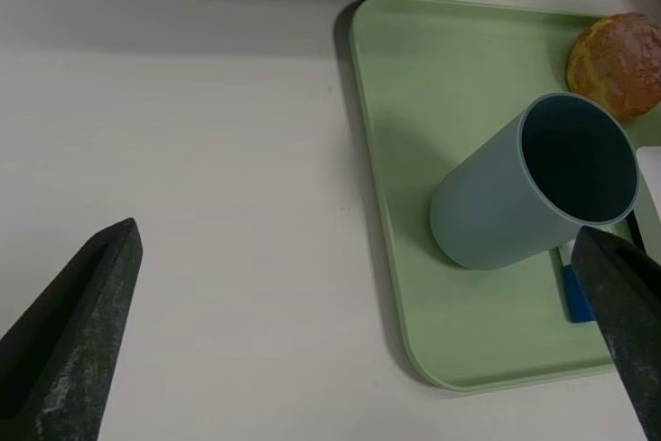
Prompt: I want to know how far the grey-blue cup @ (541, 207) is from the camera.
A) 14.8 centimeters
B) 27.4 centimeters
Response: B) 27.4 centimeters

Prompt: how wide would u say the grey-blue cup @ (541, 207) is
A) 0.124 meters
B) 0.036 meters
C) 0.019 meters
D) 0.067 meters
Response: D) 0.067 meters

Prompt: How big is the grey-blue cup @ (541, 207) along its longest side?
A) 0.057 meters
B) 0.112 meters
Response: B) 0.112 meters

